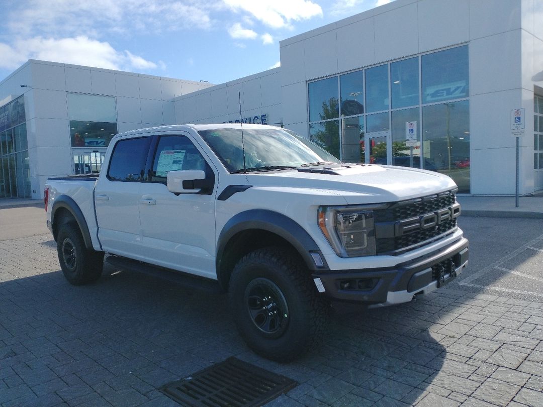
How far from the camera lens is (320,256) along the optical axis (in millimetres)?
3193

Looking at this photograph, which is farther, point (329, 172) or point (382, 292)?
point (329, 172)

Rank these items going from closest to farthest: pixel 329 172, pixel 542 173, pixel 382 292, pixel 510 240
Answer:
pixel 382 292, pixel 329 172, pixel 510 240, pixel 542 173

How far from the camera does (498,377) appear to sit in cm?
313

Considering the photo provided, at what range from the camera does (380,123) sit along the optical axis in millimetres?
16625

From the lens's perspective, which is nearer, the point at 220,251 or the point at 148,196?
the point at 220,251

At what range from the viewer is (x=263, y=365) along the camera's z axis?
3.54 metres

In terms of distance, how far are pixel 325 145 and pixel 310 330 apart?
623 inches

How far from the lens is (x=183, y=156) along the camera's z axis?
14.7 feet

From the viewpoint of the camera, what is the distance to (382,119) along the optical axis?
16.5 metres

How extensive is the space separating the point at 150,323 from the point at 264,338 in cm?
156

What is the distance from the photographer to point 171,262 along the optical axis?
4.46m

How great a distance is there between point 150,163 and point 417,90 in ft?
41.5

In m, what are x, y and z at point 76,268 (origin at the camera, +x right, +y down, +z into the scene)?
(-2.54, 0.84, 5.97)

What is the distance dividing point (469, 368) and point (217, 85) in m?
25.4

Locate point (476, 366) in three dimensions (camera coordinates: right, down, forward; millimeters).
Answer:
(1476, 1171, 3305)

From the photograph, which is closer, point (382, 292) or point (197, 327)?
point (382, 292)

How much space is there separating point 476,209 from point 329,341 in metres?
8.38

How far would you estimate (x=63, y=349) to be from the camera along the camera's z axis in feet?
13.1

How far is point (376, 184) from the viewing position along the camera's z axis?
339 cm

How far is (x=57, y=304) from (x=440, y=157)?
12857 mm

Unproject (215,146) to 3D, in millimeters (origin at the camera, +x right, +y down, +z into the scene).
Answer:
(-516, -525, 4262)

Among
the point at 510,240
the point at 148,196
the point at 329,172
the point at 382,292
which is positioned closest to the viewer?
the point at 382,292
